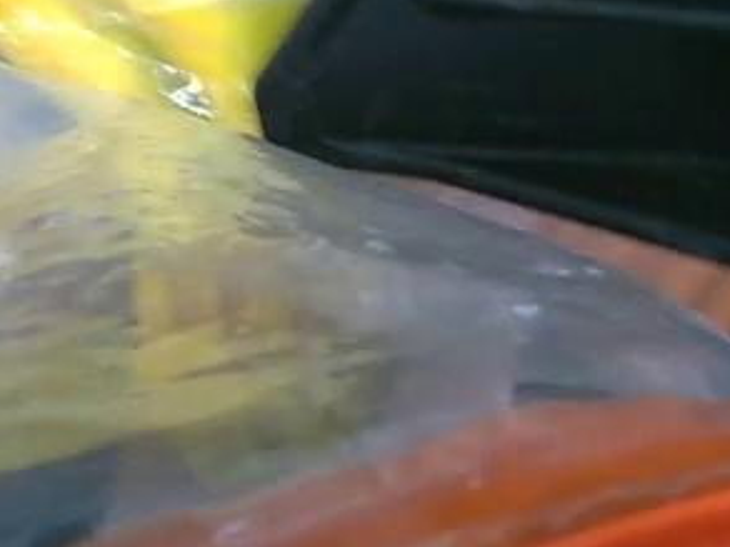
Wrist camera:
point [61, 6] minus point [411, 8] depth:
1.0 in
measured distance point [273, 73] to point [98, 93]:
1.1 in
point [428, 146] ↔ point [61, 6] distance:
2.3 in
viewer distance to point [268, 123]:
5.4 in
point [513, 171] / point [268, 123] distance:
1.5 in
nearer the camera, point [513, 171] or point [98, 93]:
Point [513, 171]
